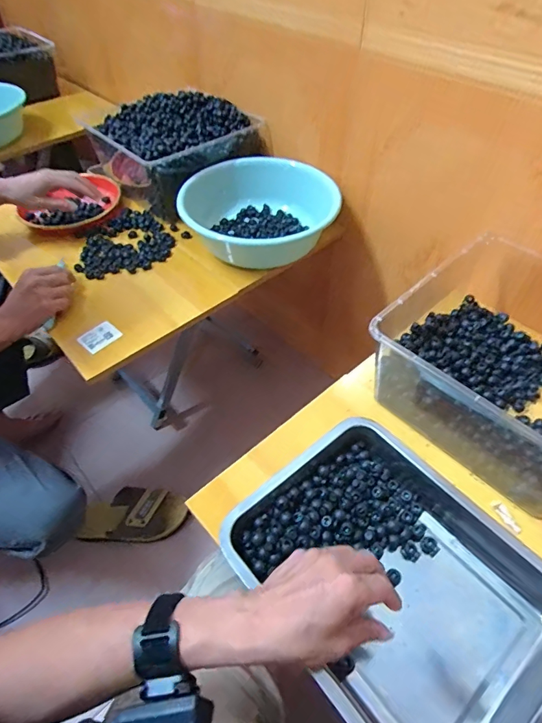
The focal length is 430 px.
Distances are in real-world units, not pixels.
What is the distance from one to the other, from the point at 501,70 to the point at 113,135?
75.5 cm

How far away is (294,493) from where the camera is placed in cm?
51.1

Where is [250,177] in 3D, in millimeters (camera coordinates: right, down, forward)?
(-44, -398, 931)

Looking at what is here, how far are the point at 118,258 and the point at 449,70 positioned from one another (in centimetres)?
64.0

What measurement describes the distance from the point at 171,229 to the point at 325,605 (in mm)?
778

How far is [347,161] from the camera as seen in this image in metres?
0.832

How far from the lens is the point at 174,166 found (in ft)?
2.833

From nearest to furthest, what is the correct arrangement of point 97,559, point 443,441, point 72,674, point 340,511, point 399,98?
point 72,674 < point 340,511 < point 443,441 < point 399,98 < point 97,559

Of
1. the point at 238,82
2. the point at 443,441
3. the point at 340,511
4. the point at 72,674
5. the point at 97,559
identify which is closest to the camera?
the point at 72,674

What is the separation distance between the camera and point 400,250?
84.7 cm

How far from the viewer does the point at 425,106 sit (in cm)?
67.4

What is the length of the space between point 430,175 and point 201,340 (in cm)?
67.8

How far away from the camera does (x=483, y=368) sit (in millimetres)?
623

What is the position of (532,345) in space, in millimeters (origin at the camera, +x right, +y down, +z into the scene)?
(394, -24, 654)

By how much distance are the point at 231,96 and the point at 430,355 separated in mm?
849

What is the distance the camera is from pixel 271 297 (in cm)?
119.1

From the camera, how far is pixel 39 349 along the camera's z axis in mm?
1324

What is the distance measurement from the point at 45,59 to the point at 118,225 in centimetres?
117.4

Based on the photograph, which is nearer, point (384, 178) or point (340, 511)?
point (340, 511)

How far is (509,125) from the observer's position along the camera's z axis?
0.594 metres

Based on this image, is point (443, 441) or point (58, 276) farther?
point (58, 276)

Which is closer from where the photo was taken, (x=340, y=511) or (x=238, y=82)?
(x=340, y=511)

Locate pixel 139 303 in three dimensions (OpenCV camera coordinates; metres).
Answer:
(-0.261, -0.115, 0.852)
